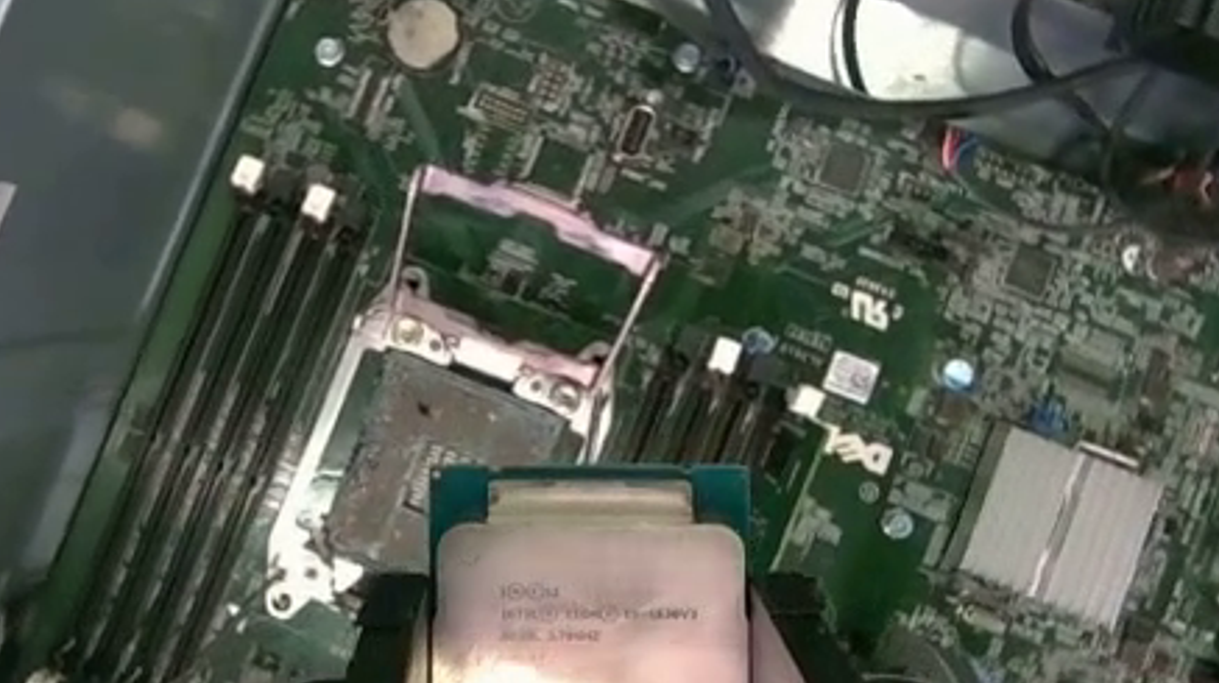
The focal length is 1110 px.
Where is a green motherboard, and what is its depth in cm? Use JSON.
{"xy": [860, 313], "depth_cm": 30.5}
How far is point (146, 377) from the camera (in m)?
0.306
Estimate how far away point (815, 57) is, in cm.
32.3
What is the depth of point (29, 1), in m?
0.173
